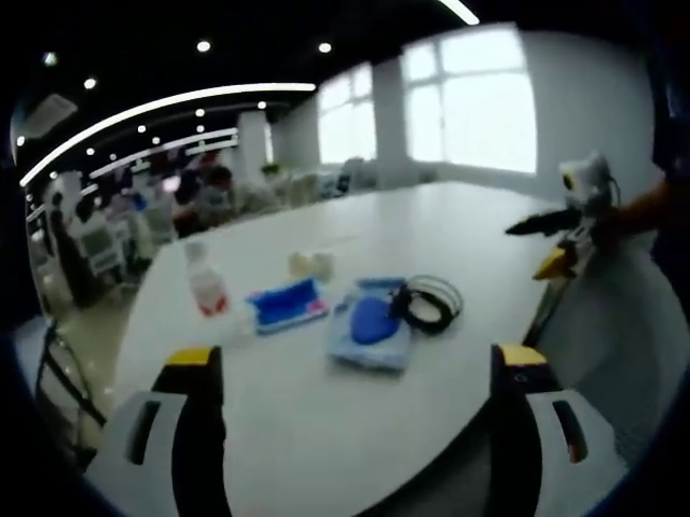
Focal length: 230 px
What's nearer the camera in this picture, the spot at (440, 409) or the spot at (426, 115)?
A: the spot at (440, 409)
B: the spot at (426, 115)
A
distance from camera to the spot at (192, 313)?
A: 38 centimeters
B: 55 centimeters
A
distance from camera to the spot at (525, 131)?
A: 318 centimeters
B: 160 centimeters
B
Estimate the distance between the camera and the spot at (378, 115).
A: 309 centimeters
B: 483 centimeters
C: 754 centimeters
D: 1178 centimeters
A
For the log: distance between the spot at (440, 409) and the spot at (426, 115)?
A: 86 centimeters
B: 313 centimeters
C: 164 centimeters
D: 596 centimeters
B
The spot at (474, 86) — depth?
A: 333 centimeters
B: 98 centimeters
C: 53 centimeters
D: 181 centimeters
D
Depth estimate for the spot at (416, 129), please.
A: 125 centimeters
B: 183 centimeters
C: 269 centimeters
C
